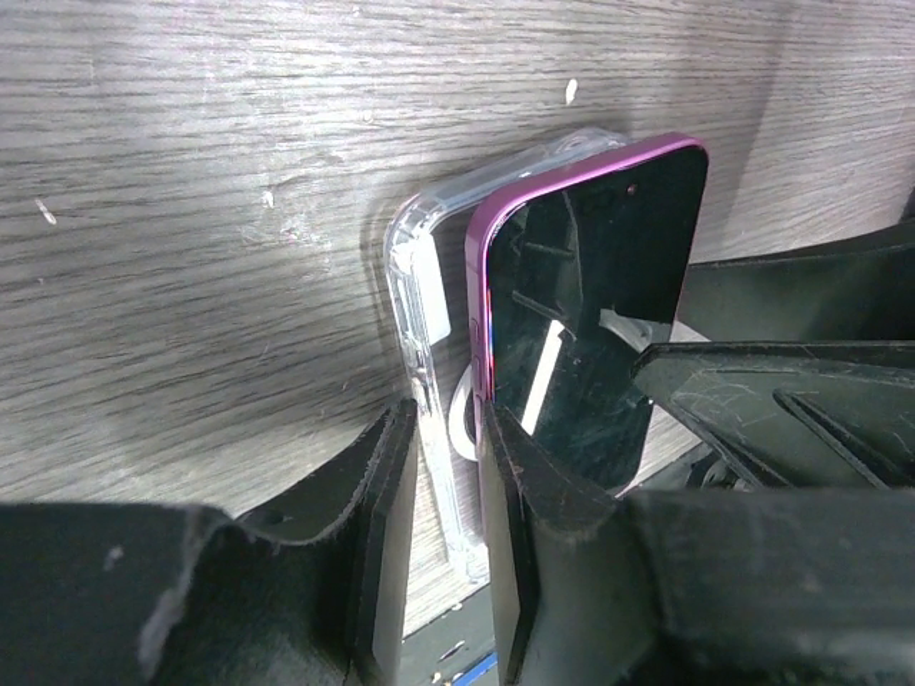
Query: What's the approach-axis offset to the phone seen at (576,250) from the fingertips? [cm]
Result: 2.2
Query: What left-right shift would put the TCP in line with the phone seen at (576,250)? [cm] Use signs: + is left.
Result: -3.2
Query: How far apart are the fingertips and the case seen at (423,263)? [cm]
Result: 4.6
